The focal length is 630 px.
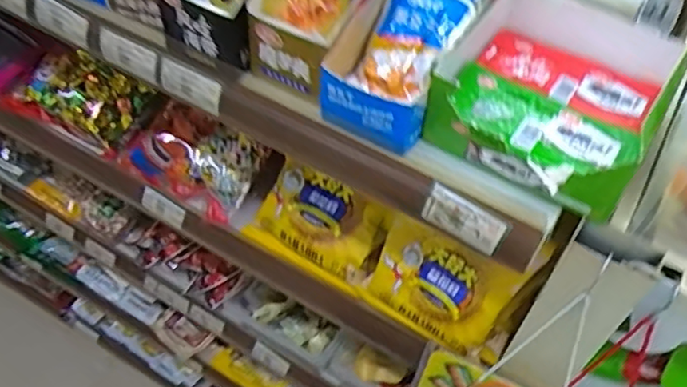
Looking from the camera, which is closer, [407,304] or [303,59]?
[303,59]

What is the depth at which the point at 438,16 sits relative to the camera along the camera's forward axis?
1.540 ft

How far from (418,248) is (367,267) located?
0.070m

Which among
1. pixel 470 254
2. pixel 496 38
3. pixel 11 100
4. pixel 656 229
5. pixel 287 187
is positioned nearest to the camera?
pixel 656 229

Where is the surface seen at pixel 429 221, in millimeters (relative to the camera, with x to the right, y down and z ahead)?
(63, 21, 458)

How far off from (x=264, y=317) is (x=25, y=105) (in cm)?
38.3

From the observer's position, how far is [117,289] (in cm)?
115.1

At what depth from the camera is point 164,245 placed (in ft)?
2.884

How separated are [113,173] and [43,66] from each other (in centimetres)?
14.0

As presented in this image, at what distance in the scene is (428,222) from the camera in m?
0.461

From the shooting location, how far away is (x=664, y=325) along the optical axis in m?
0.443

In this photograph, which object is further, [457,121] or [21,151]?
[21,151]

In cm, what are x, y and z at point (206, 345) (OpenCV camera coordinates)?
(-23.9, 26.6, 109.1)

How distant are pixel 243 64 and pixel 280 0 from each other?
57 mm

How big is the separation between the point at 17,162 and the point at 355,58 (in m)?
0.685

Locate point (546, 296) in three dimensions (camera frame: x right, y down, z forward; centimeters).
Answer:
(15.5, 7.8, 46.9)

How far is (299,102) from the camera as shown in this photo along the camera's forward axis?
1.580ft

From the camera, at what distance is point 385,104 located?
43.6cm

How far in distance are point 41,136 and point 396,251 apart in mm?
466

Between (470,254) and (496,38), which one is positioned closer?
(496,38)

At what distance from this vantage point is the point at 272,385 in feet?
3.561

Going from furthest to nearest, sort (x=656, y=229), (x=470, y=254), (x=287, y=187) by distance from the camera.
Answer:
(x=287, y=187)
(x=470, y=254)
(x=656, y=229)

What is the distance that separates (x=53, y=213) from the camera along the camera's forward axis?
945mm
